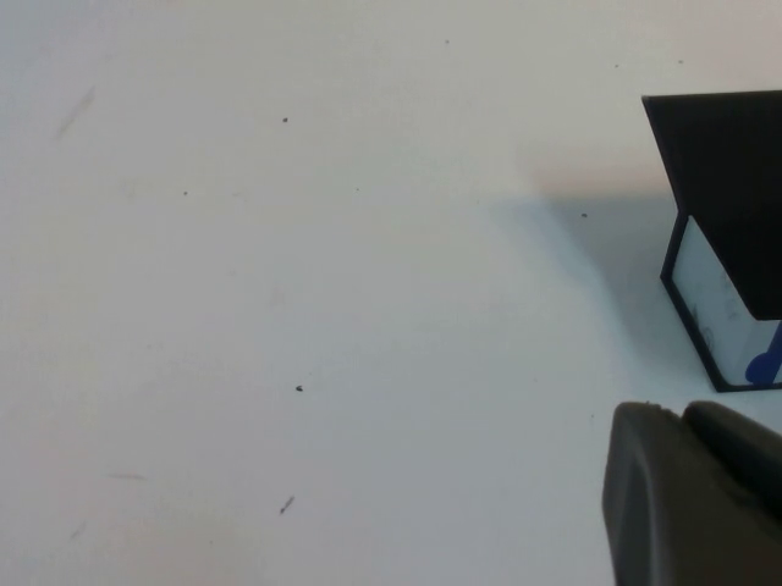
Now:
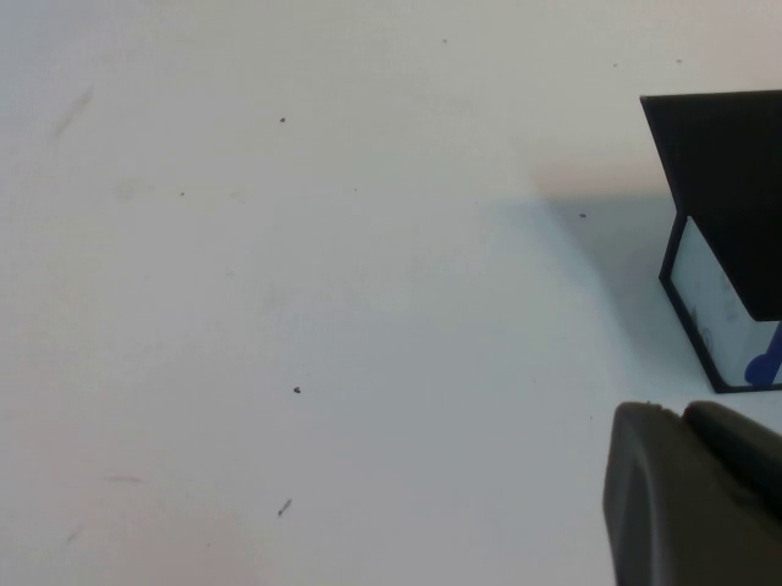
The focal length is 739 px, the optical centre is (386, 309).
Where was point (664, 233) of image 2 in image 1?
[665, 233]
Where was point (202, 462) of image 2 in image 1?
[203, 461]
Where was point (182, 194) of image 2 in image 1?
[184, 195]
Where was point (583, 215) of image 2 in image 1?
[585, 215]
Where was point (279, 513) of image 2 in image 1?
[281, 510]
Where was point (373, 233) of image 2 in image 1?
[374, 233]
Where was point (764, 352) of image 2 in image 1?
[765, 351]
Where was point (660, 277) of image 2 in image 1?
[661, 276]
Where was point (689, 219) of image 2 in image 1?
[691, 218]
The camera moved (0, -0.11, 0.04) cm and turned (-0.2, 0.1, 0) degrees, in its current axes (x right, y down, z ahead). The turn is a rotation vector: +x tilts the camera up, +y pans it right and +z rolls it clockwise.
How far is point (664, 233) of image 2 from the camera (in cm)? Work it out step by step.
Same point in image 1: (665, 233)
Lens distortion: small
Corrected for the turn = (665, 233) rotated by (0.2, -0.1, 0) degrees = (664, 230)
Shift in y = 230 - 233 = -3 px, too small to triangulate
Estimated depth ~ 35.0 cm
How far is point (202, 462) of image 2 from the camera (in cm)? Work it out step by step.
Same point in image 1: (203, 461)
Lens distortion: small
Corrected for the turn = (203, 461) rotated by (0.2, -0.1, 0) degrees = (202, 458)
Shift in y = 458 - 462 = -4 px, too small to triangulate
Estimated depth ~ 25.9 cm
